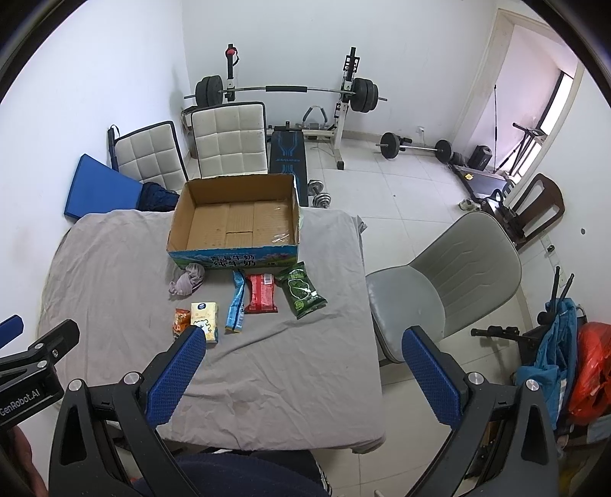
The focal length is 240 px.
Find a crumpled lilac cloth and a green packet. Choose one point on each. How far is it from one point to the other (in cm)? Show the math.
Crumpled lilac cloth: pixel (186, 280), depth ≈ 53.1 cm
Green packet: pixel (301, 288), depth ≈ 55.2 cm
Gap across the image ≈ 28.6 cm
Depth gap = 55.2 − 53.1 = 2.1 cm
Total distance = √(gap across the image² + depth gap²) = √(28.6² + 2.1²) = 28.7 cm
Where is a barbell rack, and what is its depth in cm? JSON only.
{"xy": [283, 89], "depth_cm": 148.4}
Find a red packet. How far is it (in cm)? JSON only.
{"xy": [261, 291], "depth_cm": 54.8}
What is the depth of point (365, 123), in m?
2.104
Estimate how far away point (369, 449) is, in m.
0.441
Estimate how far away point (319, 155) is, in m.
2.058
